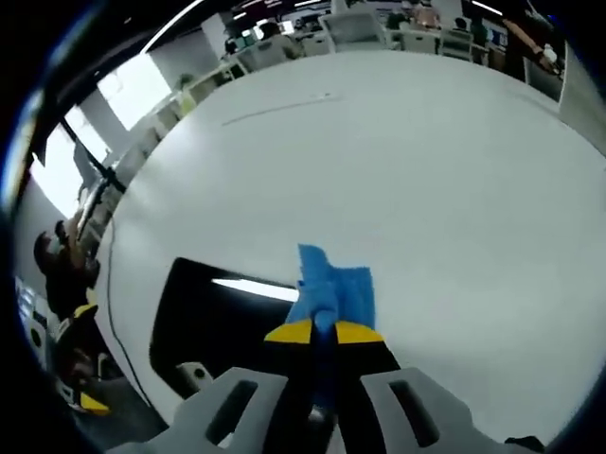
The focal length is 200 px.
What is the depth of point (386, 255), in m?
0.16
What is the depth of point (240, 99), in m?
0.48
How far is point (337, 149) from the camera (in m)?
0.24
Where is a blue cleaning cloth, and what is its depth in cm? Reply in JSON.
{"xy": [335, 293], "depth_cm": 10.7}
